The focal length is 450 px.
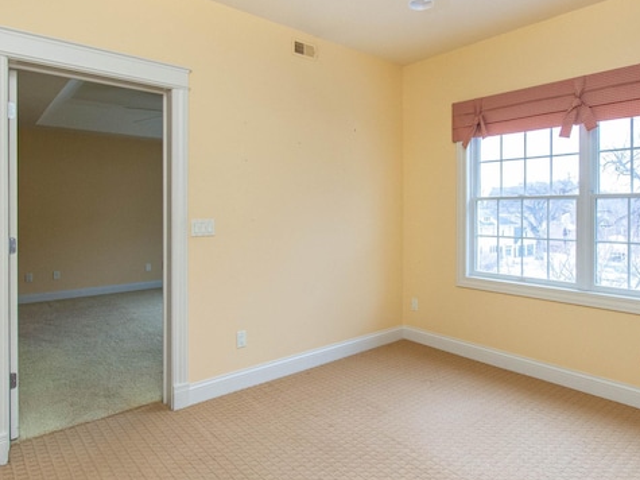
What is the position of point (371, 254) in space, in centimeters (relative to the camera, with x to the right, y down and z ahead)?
(50, 14, 433)

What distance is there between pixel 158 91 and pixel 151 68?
0.16 metres

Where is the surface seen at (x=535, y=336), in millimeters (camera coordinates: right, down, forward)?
(1720, 768, 3472)

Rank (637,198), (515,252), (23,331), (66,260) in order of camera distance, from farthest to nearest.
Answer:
1. (66,260)
2. (23,331)
3. (515,252)
4. (637,198)

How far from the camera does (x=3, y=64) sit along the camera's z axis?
248cm

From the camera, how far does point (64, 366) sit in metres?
4.03

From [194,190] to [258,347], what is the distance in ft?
4.21

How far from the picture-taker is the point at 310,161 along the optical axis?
3.80m

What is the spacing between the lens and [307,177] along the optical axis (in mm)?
3791

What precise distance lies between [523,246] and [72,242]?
6.64 metres

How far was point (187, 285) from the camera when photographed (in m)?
3.15

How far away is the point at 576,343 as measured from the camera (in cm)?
322

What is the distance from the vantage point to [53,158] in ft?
23.3

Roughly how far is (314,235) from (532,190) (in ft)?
6.06

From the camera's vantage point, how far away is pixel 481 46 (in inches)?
147

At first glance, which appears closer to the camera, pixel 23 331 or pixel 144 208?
pixel 23 331

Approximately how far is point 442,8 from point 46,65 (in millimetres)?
2542

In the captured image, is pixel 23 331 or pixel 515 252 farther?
pixel 23 331

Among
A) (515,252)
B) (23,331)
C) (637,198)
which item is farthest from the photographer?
(23,331)

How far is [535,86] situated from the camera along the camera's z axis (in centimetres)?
338

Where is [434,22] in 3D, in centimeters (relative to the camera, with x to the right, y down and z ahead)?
(88, -167, 338)

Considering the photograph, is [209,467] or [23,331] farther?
[23,331]

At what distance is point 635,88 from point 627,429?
217cm
